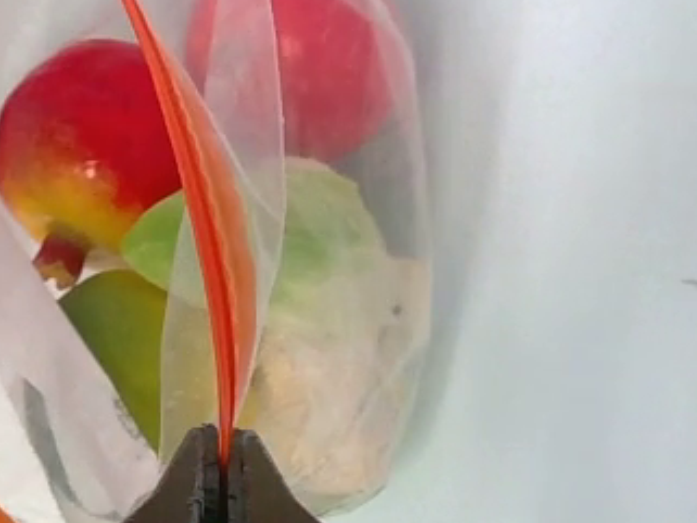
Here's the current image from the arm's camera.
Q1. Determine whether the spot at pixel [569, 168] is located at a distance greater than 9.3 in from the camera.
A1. yes

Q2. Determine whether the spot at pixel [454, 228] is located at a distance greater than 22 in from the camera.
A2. no

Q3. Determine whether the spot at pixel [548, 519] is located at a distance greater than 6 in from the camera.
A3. yes

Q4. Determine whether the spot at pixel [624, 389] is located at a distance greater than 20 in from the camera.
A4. no

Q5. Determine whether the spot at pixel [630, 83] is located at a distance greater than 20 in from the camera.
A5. no

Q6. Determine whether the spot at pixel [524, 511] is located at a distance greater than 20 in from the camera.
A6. no

